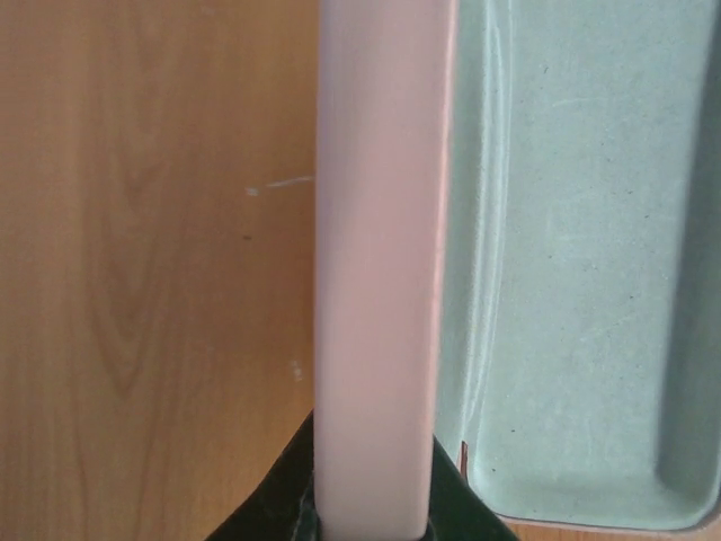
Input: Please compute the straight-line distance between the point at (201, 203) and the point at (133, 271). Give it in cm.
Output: 4.9 cm
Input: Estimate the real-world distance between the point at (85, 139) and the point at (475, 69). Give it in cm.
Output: 20.1 cm
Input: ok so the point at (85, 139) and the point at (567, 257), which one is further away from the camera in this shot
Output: The point at (85, 139)
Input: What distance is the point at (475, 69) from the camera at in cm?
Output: 18.0 cm
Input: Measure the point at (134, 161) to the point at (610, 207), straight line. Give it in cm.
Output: 22.8 cm
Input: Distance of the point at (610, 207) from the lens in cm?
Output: 18.0 cm
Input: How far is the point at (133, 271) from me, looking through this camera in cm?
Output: 22.3 cm
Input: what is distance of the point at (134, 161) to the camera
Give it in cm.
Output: 22.9 cm
